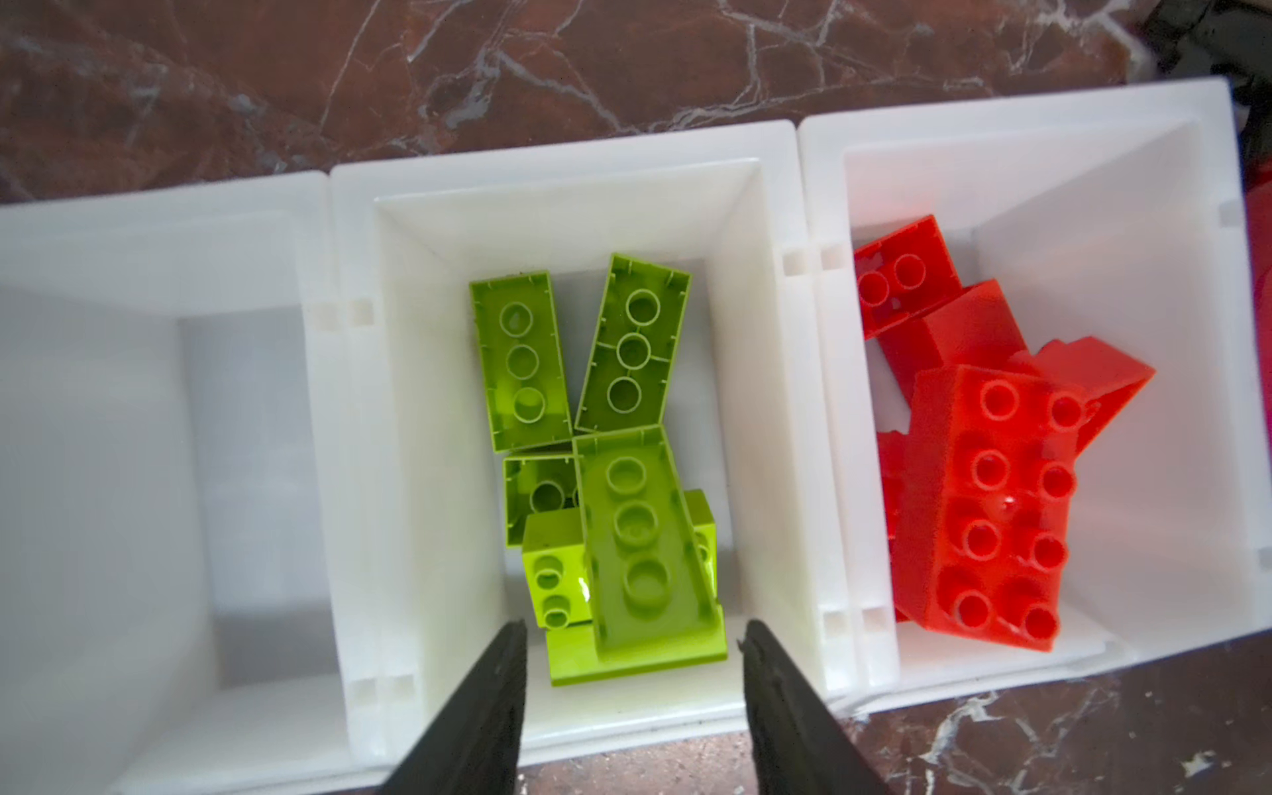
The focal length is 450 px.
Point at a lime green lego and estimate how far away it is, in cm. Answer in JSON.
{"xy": [646, 291], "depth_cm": 16.9}
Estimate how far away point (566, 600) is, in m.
0.15
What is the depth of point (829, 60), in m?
0.20
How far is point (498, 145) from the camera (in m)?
0.19
